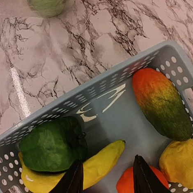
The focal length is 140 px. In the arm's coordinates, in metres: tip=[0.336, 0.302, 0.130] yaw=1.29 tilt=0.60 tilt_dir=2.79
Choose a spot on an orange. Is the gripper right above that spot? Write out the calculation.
Orange: pixel (124, 187)
Going straight down, the gripper lands at: (102, 138)
Gap right in the image ≈ 0.027 m
Gap up in the image ≈ -0.063 m
Image right, in the arm's axes = (cos(yaw), sin(yaw)) = (cos(1.29), sin(1.29)) = (0.277, 0.961)
Image up, in the arm's axes = (-sin(yaw), cos(yaw)) = (-0.961, 0.277)
Move = gap right * image right + gap up * image up = 0.027 * (0.277, 0.961) + (-0.063) * (-0.961, 0.277) = (0.068, 0.008) m
Goal = tip + move = (0.336, 0.302) + (0.068, 0.008) = (0.404, 0.310) m
Distance to move = sqrt(0.068^2 + 0.008^2) = 0.068 m
Lined up (within 0.02 m)? 0.068 >= 0.02, so no
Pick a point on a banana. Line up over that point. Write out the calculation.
Banana: pixel (96, 164)
Going straight down, the gripper lands at: (102, 138)
Gap right in the image ≈ -0.008 m
Gap up in the image ≈ -0.023 m
Image right, in the arm's axes = (cos(yaw), sin(yaw)) = (cos(1.29), sin(1.29)) = (0.277, 0.961)
Image up, in the arm's axes = (-sin(yaw), cos(yaw)) = (-0.961, 0.277)
Move = gap right * image right + gap up * image up = -0.008 * (0.277, 0.961) + (-0.023) * (-0.961, 0.277) = (0.020, -0.014) m
Goal = tip + move = (0.336, 0.302) + (0.020, -0.014) = (0.356, 0.288) m
Distance to move = sqrt(0.020^2 + (-0.014)^2) = 0.024 m
Lined up to begin with (within 0.02 m)? 0.024 >= 0.02, so no
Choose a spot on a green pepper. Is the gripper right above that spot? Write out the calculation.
Green pepper: pixel (51, 146)
Going straight down, the gripper lands at: (102, 138)
Gap right in the image ≈ -0.059 m
Gap up in the image ≈ 0.001 m
Image right, in the arm's axes = (cos(yaw), sin(yaw)) = (cos(1.29), sin(1.29)) = (0.277, 0.961)
Image up, in the arm's axes = (-sin(yaw), cos(yaw)) = (-0.961, 0.277)
Move = gap right * image right + gap up * image up = -0.059 * (0.277, 0.961) + 0.001 * (-0.961, 0.277) = (-0.017, -0.056) m
Goal = tip + move = (0.336, 0.302) + (-0.017, -0.056) = (0.319, 0.246) m
Distance to move = sqrt((-0.017)^2 + (-0.056)^2) = 0.059 m
Lined up (within 0.02 m)? 0.059 >= 0.02, so no
